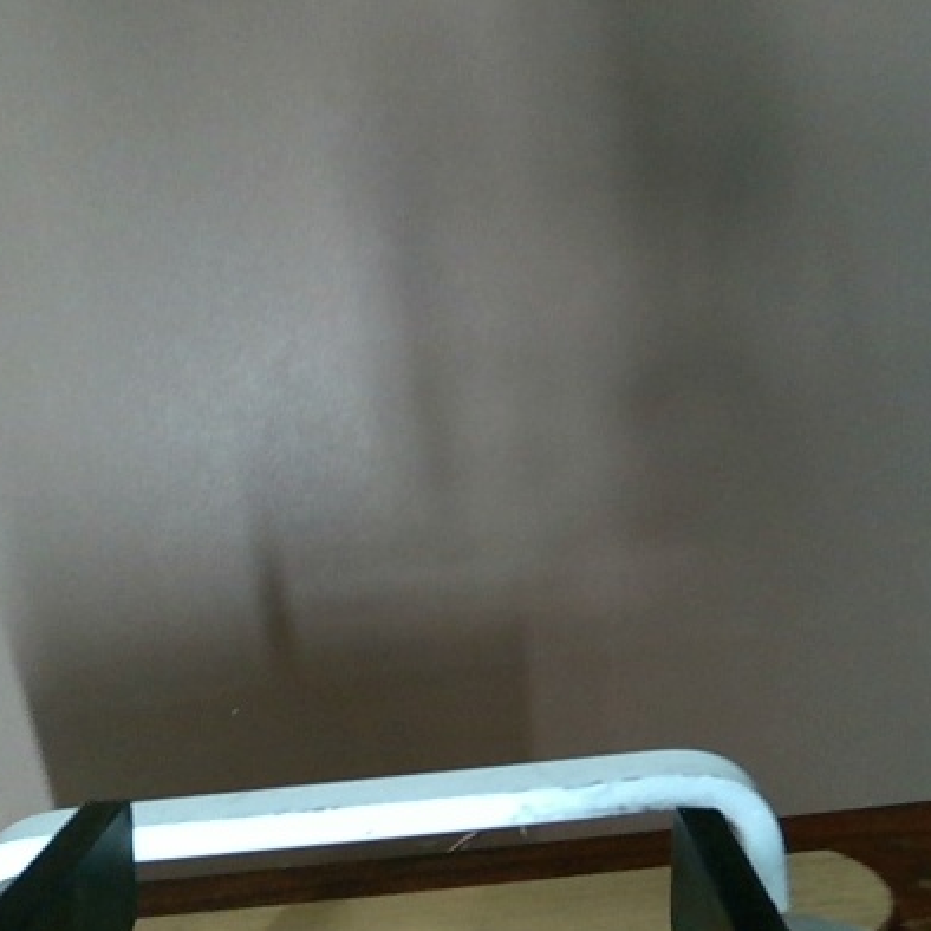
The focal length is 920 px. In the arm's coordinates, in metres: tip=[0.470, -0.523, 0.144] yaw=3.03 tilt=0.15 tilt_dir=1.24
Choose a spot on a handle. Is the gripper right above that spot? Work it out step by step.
Handle: pixel (386, 809)
Spot straight below the gripper: (405, 829)
Offset right in the picture ≈ -0.004 m
Offset up in the picture ≈ 0.005 m
Picture right, in the arm's axes = (cos(yaw), sin(yaw)) = (cos(3.03), sin(3.03)) = (-0.994, 0.111)
Picture up, in the arm's axes = (-sin(yaw), cos(yaw)) = (-0.111, -0.994)
Move = offset right × picture right + offset up × picture up = -0.004 × (-0.994, 0.111) + 0.005 × (-0.111, -0.994) = (0.003, -0.005) m
New position = tip + move = (0.470, -0.523) + (0.003, -0.005) = (0.473, -0.528) m
Distance to move = √(0.003² + (-0.005)²) = 0.006 m
Lined up (within 0.02 m)? 0.006 < 0.02, so yes
